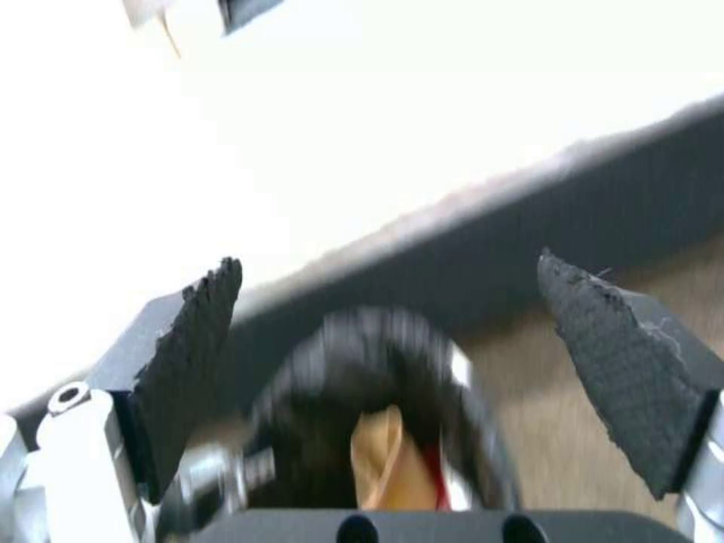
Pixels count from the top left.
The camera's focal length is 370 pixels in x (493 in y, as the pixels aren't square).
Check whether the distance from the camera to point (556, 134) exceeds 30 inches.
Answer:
no
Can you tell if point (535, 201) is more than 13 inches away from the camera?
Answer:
yes
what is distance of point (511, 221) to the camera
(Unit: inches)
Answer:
20.9 inches
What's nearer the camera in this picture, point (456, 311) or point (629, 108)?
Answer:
point (629, 108)
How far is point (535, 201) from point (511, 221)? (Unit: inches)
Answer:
1.4 inches
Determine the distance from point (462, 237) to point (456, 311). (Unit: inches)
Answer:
4.2 inches
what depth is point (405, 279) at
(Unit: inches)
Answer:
22.6 inches
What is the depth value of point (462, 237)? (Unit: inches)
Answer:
21.4 inches
